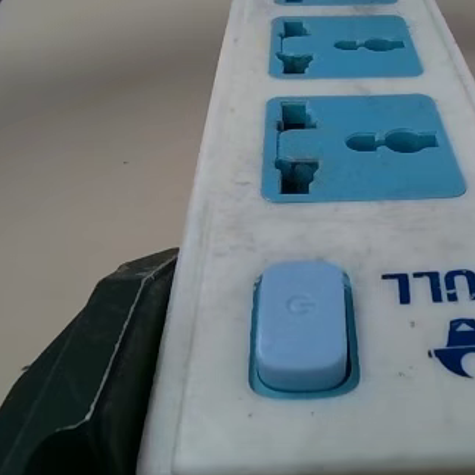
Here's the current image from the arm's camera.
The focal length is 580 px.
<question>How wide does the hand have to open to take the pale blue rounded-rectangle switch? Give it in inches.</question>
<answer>0.4</answer>
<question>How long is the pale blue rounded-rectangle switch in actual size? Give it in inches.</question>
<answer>0.6</answer>
